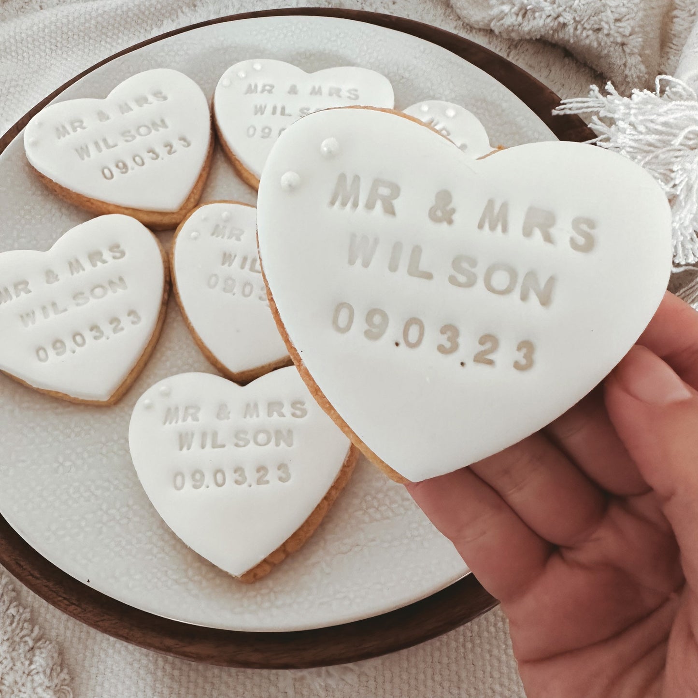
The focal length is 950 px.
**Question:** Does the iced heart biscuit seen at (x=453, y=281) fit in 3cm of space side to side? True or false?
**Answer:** False.

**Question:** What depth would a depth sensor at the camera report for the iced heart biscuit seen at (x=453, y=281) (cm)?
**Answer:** Roughly 16.4cm.

